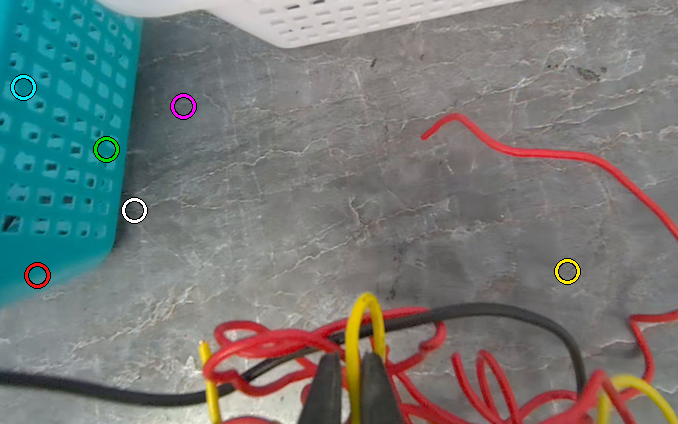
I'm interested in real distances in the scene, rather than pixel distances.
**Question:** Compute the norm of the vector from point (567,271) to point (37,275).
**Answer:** approximately 0.227 m

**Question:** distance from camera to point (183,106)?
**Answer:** approximately 0.220 m

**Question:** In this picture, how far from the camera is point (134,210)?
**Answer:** approximately 0.220 m

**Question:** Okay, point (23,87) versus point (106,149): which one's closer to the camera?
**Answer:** point (23,87)

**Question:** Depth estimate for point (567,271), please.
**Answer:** approximately 0.178 m

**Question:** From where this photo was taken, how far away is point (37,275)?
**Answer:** approximately 0.160 m

